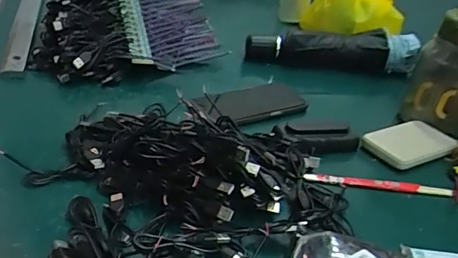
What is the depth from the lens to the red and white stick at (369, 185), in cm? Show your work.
Edge pixels: (303, 176), (453, 192)
Actual size across the view ≈ 17.7 cm
Size in the image = √((453 - 303)² + (192 - 176)²) = 151 px
Focal length ≈ 470 px
Depth = focal length × actual size / size in the image = 470 × 17.7 / 151 = 55.1 cm
